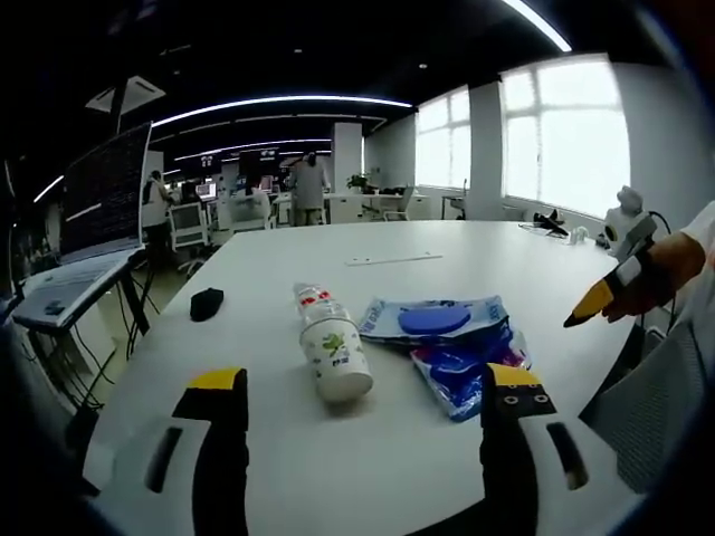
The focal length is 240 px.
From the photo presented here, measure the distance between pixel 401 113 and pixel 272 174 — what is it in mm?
3686

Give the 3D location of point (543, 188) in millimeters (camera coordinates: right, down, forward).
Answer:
(2015, -880, 1981)

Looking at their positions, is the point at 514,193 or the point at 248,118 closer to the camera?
the point at 514,193

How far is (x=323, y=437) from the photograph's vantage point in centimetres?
17.9

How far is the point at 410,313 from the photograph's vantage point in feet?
1.165

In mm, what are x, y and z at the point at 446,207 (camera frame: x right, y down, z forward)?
(1254, -909, 3393)

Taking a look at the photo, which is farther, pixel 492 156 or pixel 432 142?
pixel 432 142

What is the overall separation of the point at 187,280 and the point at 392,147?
5316mm

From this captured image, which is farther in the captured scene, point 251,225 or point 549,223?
point 251,225

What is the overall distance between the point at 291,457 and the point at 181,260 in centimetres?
351.9

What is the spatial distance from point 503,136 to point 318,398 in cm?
330.8

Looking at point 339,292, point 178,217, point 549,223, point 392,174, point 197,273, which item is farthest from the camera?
point 392,174

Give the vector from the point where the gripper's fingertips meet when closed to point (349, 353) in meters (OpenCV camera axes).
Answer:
(-0.013, 0.036, 0.098)

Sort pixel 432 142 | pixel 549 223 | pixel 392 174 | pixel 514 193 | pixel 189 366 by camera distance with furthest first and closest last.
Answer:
pixel 392 174 > pixel 432 142 > pixel 514 193 > pixel 549 223 > pixel 189 366

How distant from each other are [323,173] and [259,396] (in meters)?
2.969

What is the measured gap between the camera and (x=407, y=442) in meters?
0.173

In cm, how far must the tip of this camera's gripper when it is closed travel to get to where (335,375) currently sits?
9.5

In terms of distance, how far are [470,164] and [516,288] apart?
3251 millimetres

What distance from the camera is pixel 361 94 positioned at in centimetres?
374.9

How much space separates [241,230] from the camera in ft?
7.958

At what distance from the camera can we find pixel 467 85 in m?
2.621

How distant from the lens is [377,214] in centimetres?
365.1

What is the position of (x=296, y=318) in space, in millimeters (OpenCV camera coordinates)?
(-114, 88, 378)

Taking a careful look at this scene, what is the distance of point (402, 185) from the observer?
17.137ft

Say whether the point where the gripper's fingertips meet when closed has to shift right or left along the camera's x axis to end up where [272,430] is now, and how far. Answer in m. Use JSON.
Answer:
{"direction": "left", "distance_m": 0.089}

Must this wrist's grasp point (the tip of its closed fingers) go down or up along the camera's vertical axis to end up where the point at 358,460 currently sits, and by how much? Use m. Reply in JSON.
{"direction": "down", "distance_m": 0.121}

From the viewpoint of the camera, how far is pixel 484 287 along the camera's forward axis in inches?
19.02
